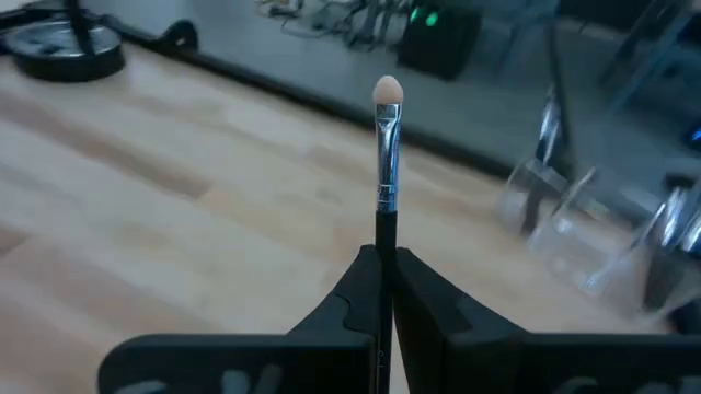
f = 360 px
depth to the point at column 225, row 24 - 8.9 feet
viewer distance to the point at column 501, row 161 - 1.5 feet
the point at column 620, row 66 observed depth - 9.8 feet
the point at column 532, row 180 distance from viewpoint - 1.3 feet
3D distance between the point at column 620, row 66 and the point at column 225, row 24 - 10.7 feet
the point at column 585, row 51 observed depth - 12.2 feet
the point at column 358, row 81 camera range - 8.0 feet
